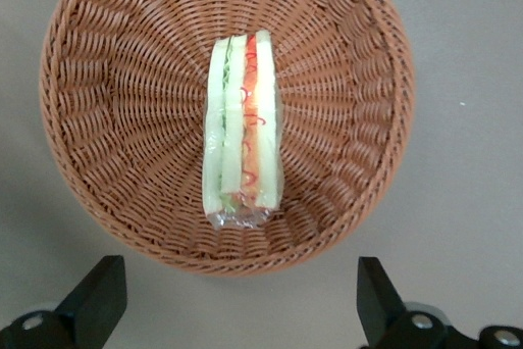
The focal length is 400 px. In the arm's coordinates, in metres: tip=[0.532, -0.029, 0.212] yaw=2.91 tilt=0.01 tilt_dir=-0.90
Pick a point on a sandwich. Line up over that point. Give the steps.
Sandwich: at (245, 132)
Where the gripper would land: (255, 196)
Gap right in the image ≈ -0.008 m
Gap up in the image ≈ 0.037 m
Image right, in the arm's axes = (cos(yaw), sin(yaw)) = (cos(2.91), sin(2.91)) = (-0.973, 0.230)
Image up, in the arm's axes = (-sin(yaw), cos(yaw)) = (-0.230, -0.973)
Move = gap right × image right + gap up × image up = -0.008 × (-0.973, 0.230) + 0.037 × (-0.230, -0.973) = (-0.001, -0.038) m
Target = tip + move = (0.532, -0.029) + (-0.001, -0.038) = (0.531, -0.067) m
Length of the move = √((-0.001)² + (-0.038)²) = 0.038 m
Lined up to begin with (within 0.02 m)? 0.038 ≥ 0.02, so no
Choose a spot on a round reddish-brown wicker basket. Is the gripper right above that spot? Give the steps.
Round reddish-brown wicker basket: at (77, 89)
Where the gripper would land: (255, 196)
Gap right in the image ≈ -0.151 m
Gap up in the image ≈ 0.066 m
Image right, in the arm's axes = (cos(yaw), sin(yaw)) = (cos(2.91), sin(2.91)) = (-0.973, 0.230)
Image up, in the arm's axes = (-sin(yaw), cos(yaw)) = (-0.230, -0.973)
Move = gap right × image right + gap up × image up = -0.151 × (-0.973, 0.230) + 0.066 × (-0.230, -0.973) = (0.132, -0.099) m
Target = tip + move = (0.532, -0.029) + (0.132, -0.099) = (0.664, -0.128) m
Length of the move = √(0.132² + (-0.099)²) = 0.165 m
Lined up (within 0.02 m)? 0.165 ≥ 0.02, so no
